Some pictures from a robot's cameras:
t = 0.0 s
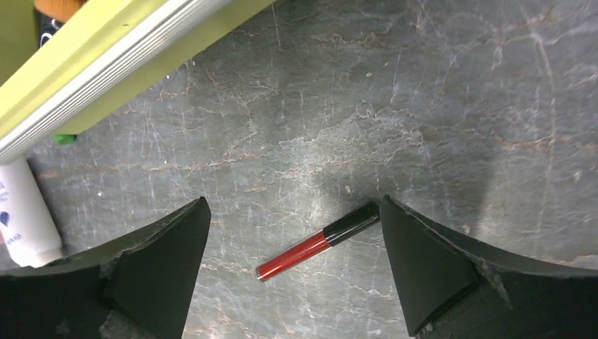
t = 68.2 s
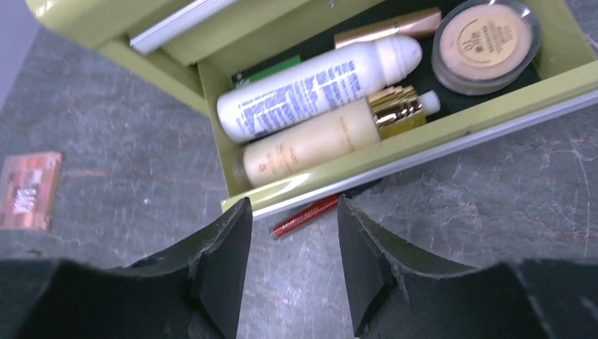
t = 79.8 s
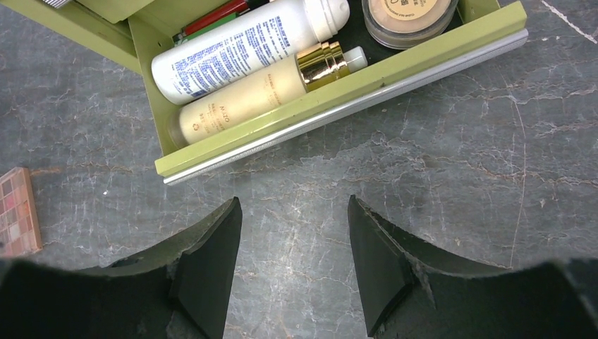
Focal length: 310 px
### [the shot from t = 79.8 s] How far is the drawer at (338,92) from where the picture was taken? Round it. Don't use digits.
eighteen centimetres

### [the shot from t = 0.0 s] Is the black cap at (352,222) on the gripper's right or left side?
right

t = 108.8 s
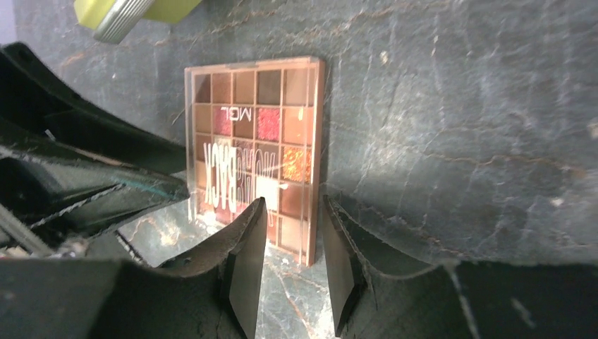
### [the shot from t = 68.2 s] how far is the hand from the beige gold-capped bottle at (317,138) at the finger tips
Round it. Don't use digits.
eight centimetres

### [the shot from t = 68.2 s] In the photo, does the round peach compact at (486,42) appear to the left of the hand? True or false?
false

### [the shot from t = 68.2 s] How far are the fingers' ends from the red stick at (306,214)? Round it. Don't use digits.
eleven centimetres

